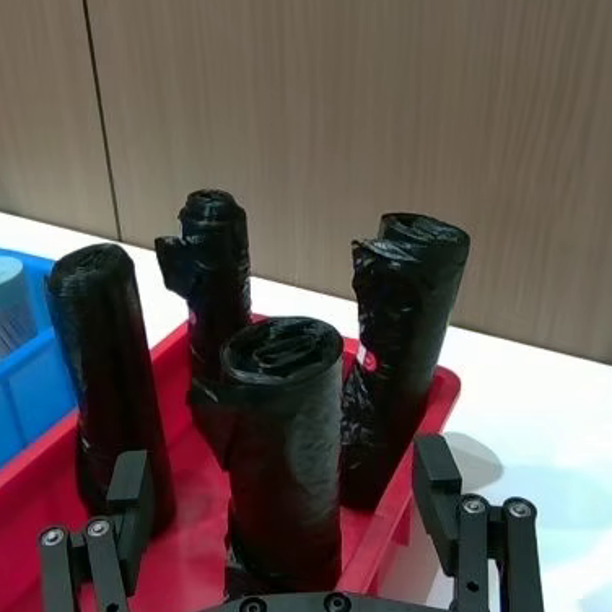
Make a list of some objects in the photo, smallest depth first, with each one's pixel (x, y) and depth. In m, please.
1. black plastic bag roll: [277, 404], 0.216 m
2. black plastic bag roll: [96, 316], 0.285 m
3. black plastic bag roll: [407, 279], 0.310 m
4. black plastic bag roll: [207, 266], 0.364 m

